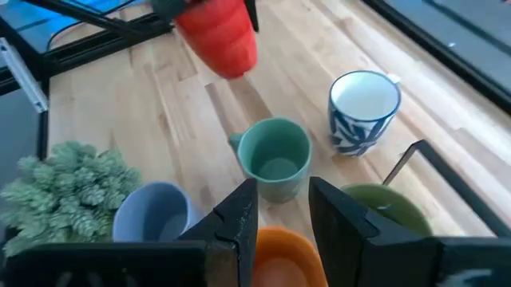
hmm, the orange mug at [288, 266]... left of my hand or right?
Right.
hmm, the green mug at [375, 195]... left of my hand or right?
Right.
How much more forward travel do the fingers need to be level with the green mug at [375, 195] in cm?
11.7 cm.
